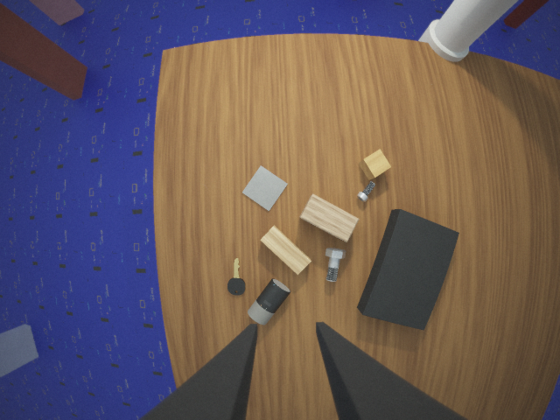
The segment joining the tile at (264, 188) and the key at (236, 282) has a length of 14.3 centimetres.
Seen from the camera, the battery at (269, 302) lies at a depth of 36.1 centimetres.
The image puts the tile at (264, 188) at a depth of 39.5 centimetres.
The cube at (374, 164) is at a depth of 36.4 centimetres.
The distance from the cube at (374, 164) to the spot at pixel (455, 220) is 17.5 centimetres.
The bolt at (333, 262) is at a depth of 37.3 centimetres.
Seen from the camera, the key at (236, 282) lies at a depth of 39.2 centimetres.
Of the spot at pixel (63, 403) and the block at (285, 249), the lower depth value goes to the block at (285, 249).
